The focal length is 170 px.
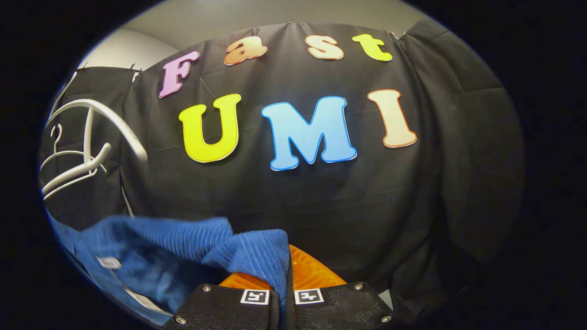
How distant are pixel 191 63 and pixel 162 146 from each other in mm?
550

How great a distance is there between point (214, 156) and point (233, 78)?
1.320 ft

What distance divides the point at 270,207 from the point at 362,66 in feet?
2.603

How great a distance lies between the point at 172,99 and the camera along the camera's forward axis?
0.572 metres

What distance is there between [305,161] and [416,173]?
1.538 feet

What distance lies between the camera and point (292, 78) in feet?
1.919

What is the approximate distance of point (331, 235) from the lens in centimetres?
55.3

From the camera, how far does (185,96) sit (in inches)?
22.83

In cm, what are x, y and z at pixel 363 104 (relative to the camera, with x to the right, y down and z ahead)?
(27.8, -27.0, 56.0)

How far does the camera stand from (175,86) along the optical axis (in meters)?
0.576

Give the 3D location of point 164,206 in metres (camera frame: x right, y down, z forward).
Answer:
(-0.574, 0.205, 0.539)

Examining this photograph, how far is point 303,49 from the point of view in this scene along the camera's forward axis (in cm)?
58.4

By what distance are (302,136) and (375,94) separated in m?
0.371

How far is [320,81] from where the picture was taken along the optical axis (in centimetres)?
57.8

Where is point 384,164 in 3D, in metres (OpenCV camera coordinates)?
(0.343, -0.005, 0.546)

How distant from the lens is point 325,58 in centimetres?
57.9

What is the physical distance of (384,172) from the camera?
54.5 centimetres

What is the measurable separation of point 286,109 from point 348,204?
46.0cm
